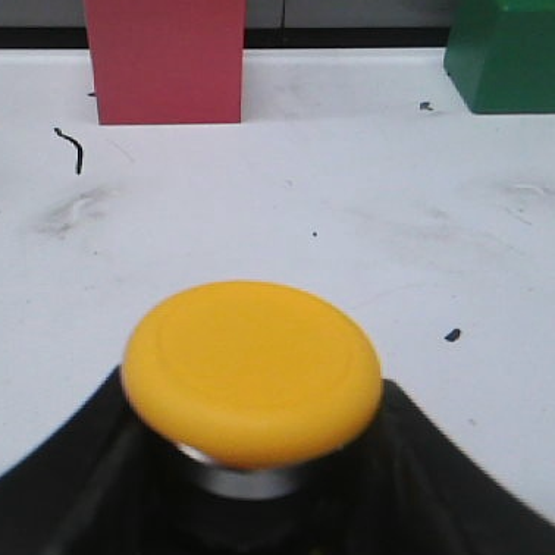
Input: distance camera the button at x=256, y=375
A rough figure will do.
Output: Roughly 10 cm from the viewpoint.
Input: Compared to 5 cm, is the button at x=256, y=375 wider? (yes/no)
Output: no
